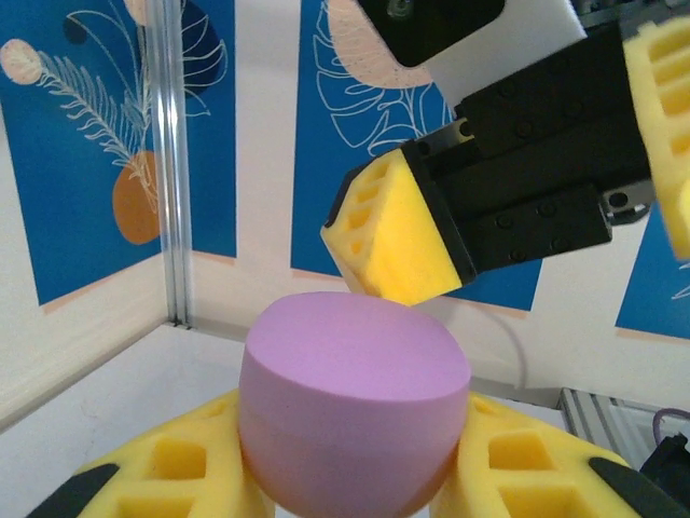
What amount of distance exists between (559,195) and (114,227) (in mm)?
707

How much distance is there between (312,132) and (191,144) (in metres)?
0.234

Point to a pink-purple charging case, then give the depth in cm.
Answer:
(355,399), 5.7 cm

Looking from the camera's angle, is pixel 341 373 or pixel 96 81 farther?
pixel 96 81

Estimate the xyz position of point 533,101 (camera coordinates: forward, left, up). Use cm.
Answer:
(14.0, -6.2, 5.1)

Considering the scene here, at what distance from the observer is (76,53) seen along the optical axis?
0.574 meters

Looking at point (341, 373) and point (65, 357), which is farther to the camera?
point (65, 357)

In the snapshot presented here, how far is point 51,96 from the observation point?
548 mm

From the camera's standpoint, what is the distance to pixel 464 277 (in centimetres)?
16.3

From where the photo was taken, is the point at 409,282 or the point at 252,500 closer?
the point at 252,500

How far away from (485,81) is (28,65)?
1.951 ft

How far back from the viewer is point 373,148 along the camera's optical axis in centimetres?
67.8

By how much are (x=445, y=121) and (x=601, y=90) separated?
534mm

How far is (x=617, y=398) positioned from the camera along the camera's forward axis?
0.680 m

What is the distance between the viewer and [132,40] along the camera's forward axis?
0.662 metres

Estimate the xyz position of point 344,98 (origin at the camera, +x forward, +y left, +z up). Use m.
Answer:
(0.669, 0.002, 0.250)

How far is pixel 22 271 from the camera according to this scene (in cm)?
54.8

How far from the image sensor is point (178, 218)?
80.1 cm
